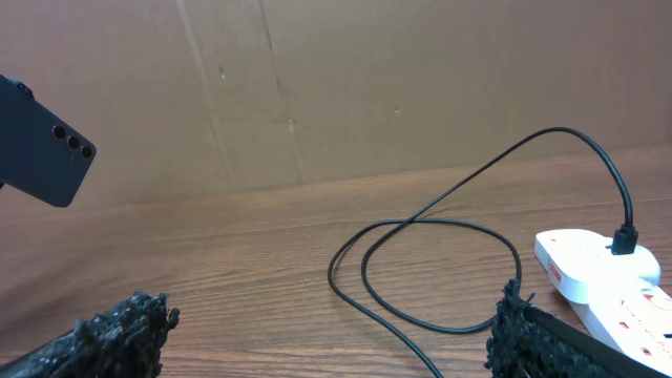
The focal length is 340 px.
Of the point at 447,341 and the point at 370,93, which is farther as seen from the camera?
the point at 370,93

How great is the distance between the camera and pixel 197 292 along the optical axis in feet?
1.380

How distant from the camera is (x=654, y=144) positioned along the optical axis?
55.1cm

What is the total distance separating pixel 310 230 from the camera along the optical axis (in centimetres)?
50.5

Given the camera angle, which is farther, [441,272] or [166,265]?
[166,265]

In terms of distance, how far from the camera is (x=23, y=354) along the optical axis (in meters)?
0.378

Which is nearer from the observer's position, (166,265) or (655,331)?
(655,331)

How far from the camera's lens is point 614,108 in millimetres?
543

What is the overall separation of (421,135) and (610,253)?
1.198 ft

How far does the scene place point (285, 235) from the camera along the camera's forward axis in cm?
50.5

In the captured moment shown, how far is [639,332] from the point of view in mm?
245

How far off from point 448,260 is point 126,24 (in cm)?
64.3

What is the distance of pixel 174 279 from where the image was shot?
45.3 centimetres

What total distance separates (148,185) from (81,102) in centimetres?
19.8

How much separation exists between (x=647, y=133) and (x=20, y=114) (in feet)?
2.717

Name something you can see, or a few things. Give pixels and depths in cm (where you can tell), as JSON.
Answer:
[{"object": "cardboard wall", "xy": [366, 85], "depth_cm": 57.9}, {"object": "black cable", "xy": [441, 219]}, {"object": "socket", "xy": [599, 267], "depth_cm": 26.8}]

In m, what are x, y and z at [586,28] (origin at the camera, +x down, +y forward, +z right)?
(-0.238, 0.504, 0.379)

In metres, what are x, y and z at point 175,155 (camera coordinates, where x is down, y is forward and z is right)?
(-0.063, 0.677, -0.313)
